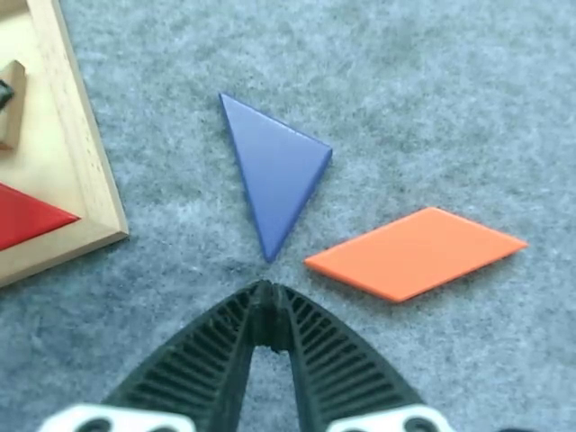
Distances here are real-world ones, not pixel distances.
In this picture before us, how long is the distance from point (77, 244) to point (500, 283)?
147mm

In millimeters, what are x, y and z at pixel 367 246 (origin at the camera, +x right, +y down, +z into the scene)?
(23, 10, 136)

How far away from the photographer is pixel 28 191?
0.150 metres

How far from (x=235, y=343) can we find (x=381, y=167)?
0.275ft

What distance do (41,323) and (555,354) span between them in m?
0.175

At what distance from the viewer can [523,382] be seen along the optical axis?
13.3 centimetres

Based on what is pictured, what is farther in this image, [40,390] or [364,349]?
[40,390]

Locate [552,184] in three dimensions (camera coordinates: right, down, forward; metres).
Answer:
(0.091, -0.012, 0.147)

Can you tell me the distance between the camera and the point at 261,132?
0.480 feet

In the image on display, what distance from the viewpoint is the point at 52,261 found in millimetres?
142

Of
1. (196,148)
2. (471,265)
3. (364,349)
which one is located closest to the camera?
(364,349)

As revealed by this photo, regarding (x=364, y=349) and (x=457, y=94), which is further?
(x=457, y=94)

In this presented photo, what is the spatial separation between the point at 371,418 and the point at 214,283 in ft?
0.265

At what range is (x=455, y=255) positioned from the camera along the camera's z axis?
134mm

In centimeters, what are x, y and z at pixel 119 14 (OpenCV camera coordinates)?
(-7.4, -8.4, 16.9)

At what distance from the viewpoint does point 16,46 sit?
164 mm

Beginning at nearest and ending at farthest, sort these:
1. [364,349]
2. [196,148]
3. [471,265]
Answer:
[364,349] < [471,265] < [196,148]

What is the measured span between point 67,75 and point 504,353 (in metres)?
0.188

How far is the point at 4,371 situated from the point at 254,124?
0.397 feet

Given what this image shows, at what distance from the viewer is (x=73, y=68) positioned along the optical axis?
0.527 feet

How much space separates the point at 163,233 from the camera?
5.79 inches

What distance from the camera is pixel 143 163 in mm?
153

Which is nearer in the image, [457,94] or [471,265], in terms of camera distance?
[471,265]
